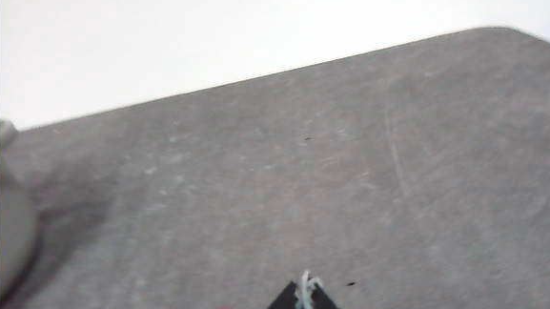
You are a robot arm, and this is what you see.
Operator: State the lateral offset of the pot @ [11, 231] with respect to the gripper tips. Tell me briefly.
Robot: 23.2 cm left or so.
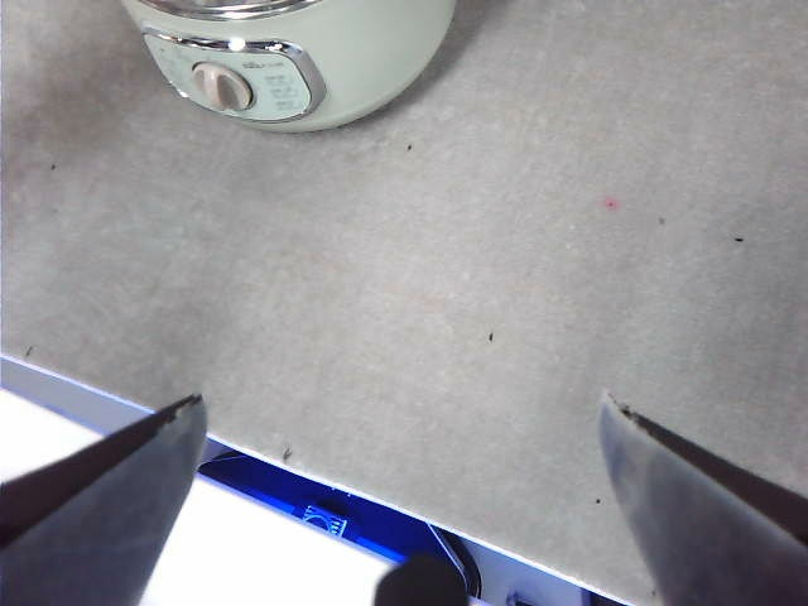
Operator: State the lateral offset of the pot @ [292, 65] with respect to the gripper tips. Tell me briefly.
Robot: 7.6 cm left or so.
